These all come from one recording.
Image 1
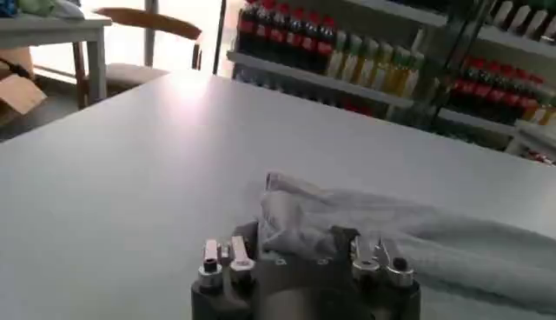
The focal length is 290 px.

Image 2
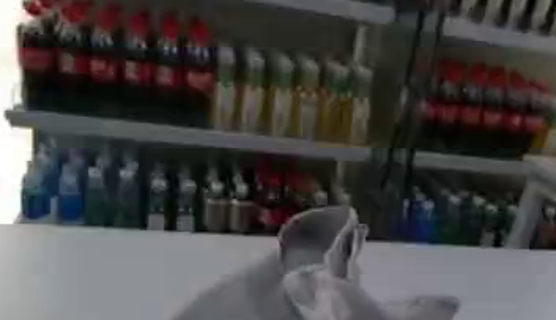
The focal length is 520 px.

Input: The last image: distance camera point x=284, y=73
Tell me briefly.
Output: Looks like 134 centimeters.
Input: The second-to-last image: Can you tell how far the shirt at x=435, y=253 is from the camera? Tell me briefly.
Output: About 23 centimeters from the camera.
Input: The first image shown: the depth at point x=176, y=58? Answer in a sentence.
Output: I'd estimate 195 centimeters.
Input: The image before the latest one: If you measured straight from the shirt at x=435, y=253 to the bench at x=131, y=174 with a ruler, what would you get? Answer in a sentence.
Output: I'd say 27 centimeters.
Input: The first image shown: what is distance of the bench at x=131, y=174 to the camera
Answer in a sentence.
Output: I'd say 26 centimeters.
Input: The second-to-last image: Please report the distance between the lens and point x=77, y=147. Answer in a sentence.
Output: It's roughly 28 centimeters from the lens.
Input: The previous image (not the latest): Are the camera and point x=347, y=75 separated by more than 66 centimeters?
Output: Yes
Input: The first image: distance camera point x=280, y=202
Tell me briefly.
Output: Depth: 24 centimeters.
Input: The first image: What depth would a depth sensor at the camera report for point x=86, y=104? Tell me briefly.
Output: Roughly 142 centimeters from the viewpoint.
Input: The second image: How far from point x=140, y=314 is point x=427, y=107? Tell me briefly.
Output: Roughly 115 centimeters.
